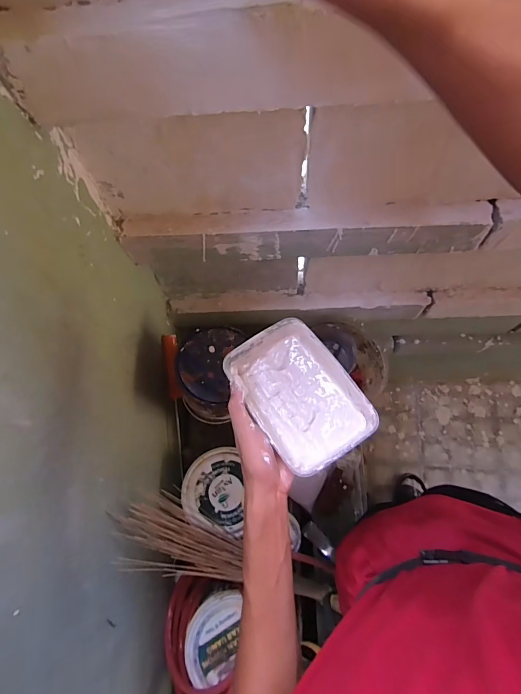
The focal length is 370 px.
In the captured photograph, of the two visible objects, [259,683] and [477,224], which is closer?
[259,683]

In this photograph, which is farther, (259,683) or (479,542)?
(479,542)

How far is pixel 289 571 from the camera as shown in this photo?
394 mm

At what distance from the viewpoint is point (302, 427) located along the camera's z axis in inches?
17.32

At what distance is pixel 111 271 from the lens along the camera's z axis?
1.863ft

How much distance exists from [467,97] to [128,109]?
0.33 meters

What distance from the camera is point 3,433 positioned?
343 mm

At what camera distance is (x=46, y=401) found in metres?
0.41

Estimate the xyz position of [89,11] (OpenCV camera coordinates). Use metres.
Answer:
(-0.147, -0.289, 0.320)

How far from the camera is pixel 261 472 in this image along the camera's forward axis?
0.38m

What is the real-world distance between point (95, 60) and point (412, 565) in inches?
24.01

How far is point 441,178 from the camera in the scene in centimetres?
55.2

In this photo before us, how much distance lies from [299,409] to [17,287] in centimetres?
32.7

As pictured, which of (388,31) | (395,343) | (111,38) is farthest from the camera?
(395,343)

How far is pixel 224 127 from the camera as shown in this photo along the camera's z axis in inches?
17.61

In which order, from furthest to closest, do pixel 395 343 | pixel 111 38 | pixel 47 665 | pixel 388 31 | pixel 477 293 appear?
1. pixel 395 343
2. pixel 477 293
3. pixel 47 665
4. pixel 111 38
5. pixel 388 31

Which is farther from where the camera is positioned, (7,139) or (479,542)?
(479,542)

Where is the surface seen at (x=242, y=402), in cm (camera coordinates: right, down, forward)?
(-1.9, 6.2, 40.8)

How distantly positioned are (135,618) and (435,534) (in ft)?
1.63

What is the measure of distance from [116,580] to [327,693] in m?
0.41

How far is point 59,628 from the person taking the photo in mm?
412

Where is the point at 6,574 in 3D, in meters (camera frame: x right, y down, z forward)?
(-0.233, 0.209, 0.341)

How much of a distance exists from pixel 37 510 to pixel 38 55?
429 mm
